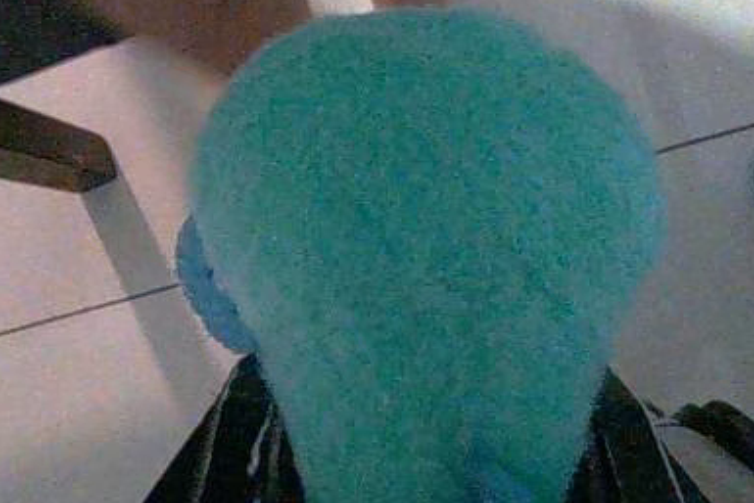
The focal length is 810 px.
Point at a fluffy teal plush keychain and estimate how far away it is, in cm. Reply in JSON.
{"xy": [424, 224], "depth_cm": 6.6}
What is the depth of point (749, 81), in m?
0.60
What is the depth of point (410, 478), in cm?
6.5
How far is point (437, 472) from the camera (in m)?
0.07
